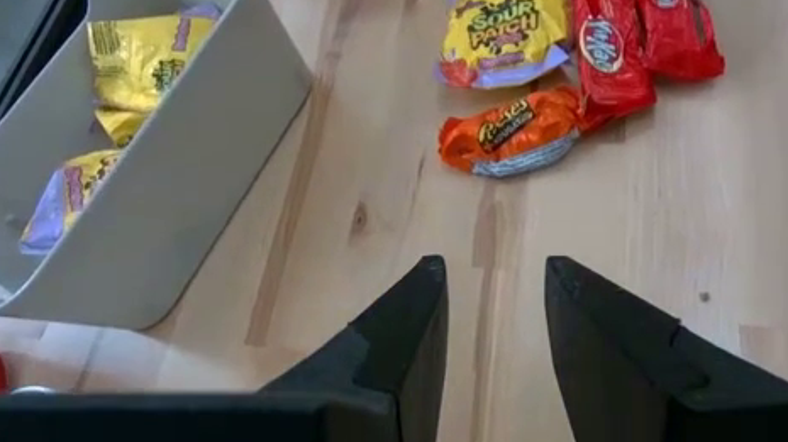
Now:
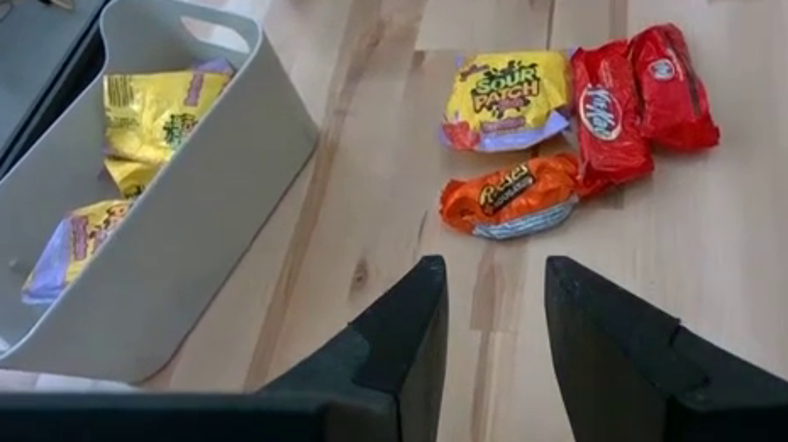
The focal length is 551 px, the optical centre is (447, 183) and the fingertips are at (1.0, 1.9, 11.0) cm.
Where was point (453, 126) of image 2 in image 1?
[450, 63]
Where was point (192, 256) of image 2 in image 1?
[188, 204]
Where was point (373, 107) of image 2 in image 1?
[367, 48]
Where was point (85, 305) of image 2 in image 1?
[82, 255]
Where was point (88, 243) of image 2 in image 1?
[84, 193]
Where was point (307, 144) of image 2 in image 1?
[301, 88]
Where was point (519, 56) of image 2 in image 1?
out of view
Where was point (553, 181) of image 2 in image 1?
[553, 115]
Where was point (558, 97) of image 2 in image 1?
[557, 30]
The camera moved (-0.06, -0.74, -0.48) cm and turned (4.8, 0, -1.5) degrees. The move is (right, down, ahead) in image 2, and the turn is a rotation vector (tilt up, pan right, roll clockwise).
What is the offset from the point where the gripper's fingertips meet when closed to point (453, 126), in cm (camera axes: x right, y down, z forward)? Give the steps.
Match in image 1: (450, 63)
Lens distortion: small
Without the rotation = (450, 63) rotated by (-4.8, 0, 1.5) degrees = (452, 111)
Shift in y = 111 - 126 = -15 px
Pixels from centre = 111 - 183 = -72 px
Depth = (focal length × move down - pixels from centre × move ahead) / shift = (551 × (-0.74) - (-72) × (-0.48)) / (-15) = (-407.74 - 34.56) / (-15) = -442.3 / (-15) = 29.5 cm
Right of the camera = (x - centre x) × depth / focal length = (453 - 447) × 29.5 / 551 = 0.3 cm
Down from the camera = (y - centre y) × depth / focal length = (126 - 183) × 29.5 / 551 = -3.1 cm
Offset = (right, down, depth) - fingertips = (0.3, -3.1, 29.5) - (1.0, 1.9, 11.0) = (-0.7, -5.0, 18.5) cm
Between the fingers? no
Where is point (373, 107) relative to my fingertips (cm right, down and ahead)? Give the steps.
Match in image 1: (367, 48)
Lens distortion: small
Without the rotation = (367, 48) rotated by (-4.8, 0, 1.5) degrees = (371, 94)
Shift in y = 94 - 107 = -13 px
Pixels from centre = 94 - 183 = -89 px
Depth = (focal length × move down - pixels from centre × move ahead) / shift = (551 × (-0.74) - (-89) × (-0.48)) / (-13) = (-407.74 - 42.72) / (-13) = -450.46 / (-13) = 34.7 cm
Right of the camera = (x - centre x) × depth / focal length = (373 - 447) × 34.7 / 551 = -4.7 cm
Down from the camera = (y - centre y) × depth / focal length = (107 - 183) × 34.7 / 551 = -4.8 cm
Offset = (right, down, depth) - fingertips = (-4.7, -4.8, 34.7) - (1.0, 1.9, 11.0) = (-5.7, -6.7, 23.7) cm
Between the fingers? no
